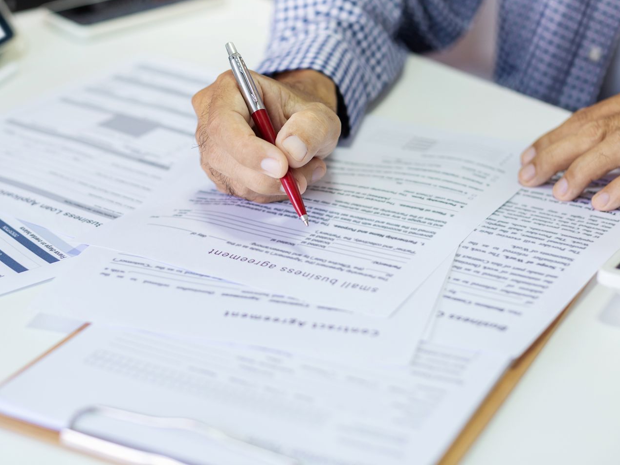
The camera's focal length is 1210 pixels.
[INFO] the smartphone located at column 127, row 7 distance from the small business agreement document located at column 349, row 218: 434 mm
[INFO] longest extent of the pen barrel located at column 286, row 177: 70 mm
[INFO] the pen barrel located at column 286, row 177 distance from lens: 716 mm
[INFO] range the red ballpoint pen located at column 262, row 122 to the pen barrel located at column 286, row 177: 47 mm
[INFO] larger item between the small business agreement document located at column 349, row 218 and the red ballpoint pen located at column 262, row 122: the small business agreement document
